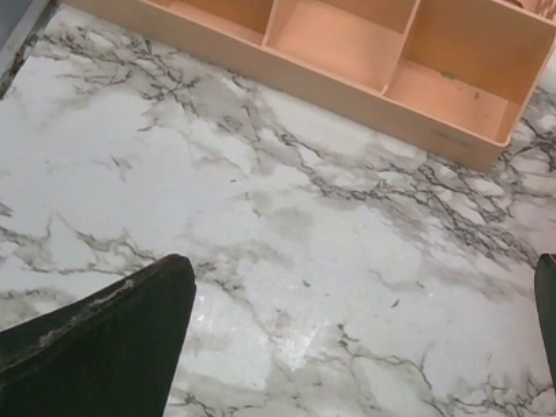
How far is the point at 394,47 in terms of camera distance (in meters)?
0.383

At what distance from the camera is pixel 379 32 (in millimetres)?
387

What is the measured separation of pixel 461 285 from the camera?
0.356 metres

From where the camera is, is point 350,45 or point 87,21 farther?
point 87,21

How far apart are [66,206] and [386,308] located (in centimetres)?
20.1

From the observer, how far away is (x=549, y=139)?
0.386 meters

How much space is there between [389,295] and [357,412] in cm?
7.0

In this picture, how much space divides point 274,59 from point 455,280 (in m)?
0.178

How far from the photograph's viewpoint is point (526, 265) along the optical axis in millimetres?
358

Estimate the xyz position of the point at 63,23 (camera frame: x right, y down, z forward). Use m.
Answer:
(-0.141, -0.124, 0.426)

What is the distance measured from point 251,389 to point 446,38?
24.6 centimetres

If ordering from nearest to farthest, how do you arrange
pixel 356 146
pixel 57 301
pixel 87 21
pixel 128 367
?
pixel 128 367 < pixel 57 301 < pixel 356 146 < pixel 87 21

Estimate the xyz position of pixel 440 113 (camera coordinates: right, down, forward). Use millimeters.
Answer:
(112, -65, 393)

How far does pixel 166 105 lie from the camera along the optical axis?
0.403 meters

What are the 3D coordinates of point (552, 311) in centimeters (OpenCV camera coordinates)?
(6.3, 2.4, 12.7)

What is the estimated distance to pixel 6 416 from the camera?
0.084 meters

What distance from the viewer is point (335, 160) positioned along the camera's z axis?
0.386 meters

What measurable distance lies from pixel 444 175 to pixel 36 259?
0.827ft

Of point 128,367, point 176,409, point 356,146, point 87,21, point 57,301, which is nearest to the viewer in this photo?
point 128,367

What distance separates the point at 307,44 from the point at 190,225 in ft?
0.451

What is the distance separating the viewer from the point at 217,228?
0.374 meters

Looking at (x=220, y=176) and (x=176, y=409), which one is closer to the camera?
(x=176, y=409)

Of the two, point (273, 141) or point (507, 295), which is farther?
point (273, 141)
